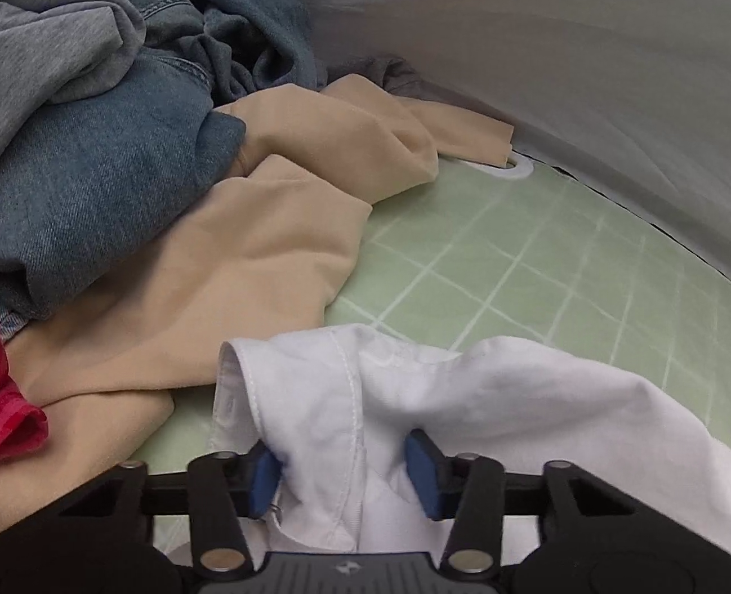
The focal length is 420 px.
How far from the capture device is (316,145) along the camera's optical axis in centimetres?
22.5

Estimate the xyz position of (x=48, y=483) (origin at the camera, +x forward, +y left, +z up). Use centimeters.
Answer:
(10.4, 10.9, -6.1)

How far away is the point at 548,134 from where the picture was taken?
1.065 ft

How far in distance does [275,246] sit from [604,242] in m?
0.231

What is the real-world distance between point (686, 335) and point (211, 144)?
311 mm

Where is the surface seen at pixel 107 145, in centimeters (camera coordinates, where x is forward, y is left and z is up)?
(16.6, 12.1, 7.6)

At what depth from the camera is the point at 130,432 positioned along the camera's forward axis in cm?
14.2

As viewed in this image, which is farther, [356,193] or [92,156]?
[356,193]

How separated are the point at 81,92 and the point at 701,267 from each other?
1.503 feet

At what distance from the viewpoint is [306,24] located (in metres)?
0.328

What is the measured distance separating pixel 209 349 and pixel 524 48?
31.5cm

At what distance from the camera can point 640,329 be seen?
0.221 m

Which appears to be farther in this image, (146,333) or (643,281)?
(643,281)

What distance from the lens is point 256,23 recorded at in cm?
26.1

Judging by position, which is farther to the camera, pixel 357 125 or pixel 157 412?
pixel 357 125

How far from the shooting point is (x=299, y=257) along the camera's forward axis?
0.211m

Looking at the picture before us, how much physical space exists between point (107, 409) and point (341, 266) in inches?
5.16

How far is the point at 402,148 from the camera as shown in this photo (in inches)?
9.50

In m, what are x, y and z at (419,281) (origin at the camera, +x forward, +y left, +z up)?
(0.233, -0.030, 0.009)

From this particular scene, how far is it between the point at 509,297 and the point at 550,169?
0.576ft

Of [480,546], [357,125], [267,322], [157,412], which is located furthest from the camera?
[357,125]

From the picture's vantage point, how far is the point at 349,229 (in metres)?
0.222

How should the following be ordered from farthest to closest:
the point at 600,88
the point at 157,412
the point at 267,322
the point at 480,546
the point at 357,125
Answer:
the point at 600,88
the point at 357,125
the point at 267,322
the point at 157,412
the point at 480,546
